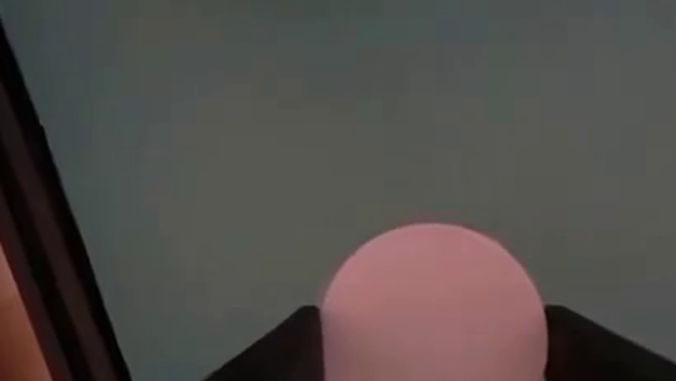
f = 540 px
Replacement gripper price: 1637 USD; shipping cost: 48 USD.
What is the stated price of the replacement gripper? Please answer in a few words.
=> 1637 USD
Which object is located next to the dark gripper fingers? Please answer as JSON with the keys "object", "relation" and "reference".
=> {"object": "pink rounded object", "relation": "next to", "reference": "dark gripper fingers"}
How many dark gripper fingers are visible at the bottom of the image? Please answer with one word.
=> Two
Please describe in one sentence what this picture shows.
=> A smooth pink object with a rounded top is seen between two dark gripper fingers, against a plain grey surface with a dark slanted edge at the left.
